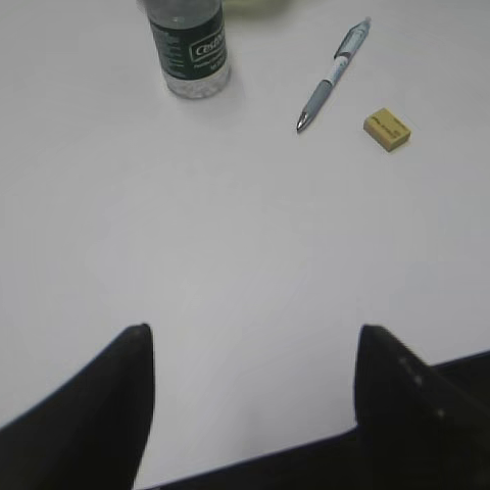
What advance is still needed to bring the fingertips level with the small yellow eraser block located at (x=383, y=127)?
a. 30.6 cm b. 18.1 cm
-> a
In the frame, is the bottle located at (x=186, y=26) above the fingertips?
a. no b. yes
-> b
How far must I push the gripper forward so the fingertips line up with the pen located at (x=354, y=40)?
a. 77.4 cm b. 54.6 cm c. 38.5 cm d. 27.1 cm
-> c
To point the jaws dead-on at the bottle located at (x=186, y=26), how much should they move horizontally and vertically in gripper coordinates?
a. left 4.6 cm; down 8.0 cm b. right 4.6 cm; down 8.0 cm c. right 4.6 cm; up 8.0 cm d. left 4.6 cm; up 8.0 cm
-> d
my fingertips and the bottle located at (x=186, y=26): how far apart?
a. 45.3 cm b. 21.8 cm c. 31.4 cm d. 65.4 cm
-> c
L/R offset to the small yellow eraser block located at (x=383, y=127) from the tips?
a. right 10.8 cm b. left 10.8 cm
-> a
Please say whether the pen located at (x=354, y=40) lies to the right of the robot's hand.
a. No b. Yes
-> b
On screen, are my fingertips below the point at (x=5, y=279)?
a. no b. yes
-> b
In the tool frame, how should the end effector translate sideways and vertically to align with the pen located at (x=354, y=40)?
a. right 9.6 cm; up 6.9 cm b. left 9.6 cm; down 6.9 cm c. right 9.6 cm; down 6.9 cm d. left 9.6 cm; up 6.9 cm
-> a
